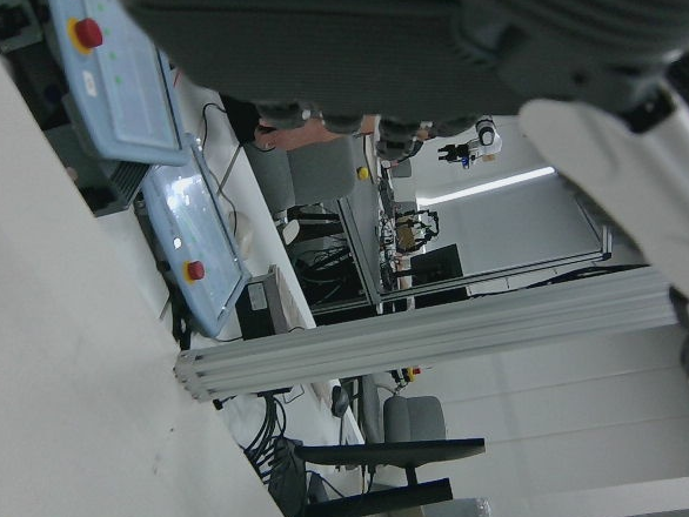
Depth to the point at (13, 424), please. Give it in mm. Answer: 432 millimeters.
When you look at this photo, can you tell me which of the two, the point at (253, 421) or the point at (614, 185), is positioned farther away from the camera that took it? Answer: The point at (253, 421).
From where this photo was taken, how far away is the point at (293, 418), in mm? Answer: 1256 millimeters.
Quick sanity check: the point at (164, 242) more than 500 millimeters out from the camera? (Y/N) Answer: Y.
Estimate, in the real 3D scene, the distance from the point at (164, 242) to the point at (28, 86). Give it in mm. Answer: 271 millimeters.
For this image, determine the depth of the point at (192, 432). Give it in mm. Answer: 690 millimeters.
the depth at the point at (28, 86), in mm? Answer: 603 millimeters.
